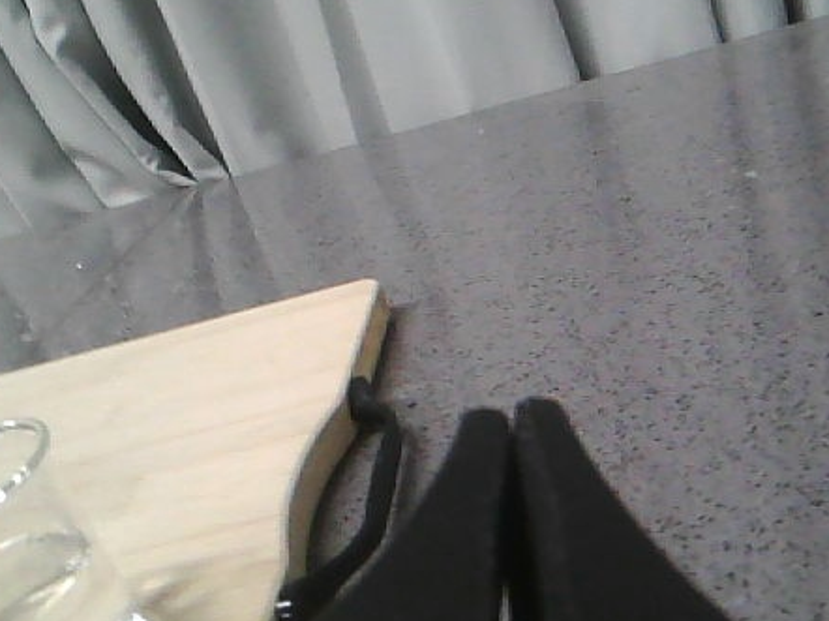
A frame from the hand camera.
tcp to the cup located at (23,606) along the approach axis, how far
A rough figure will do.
3 inches
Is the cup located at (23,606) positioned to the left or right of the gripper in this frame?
Left
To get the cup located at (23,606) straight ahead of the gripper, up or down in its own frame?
Down
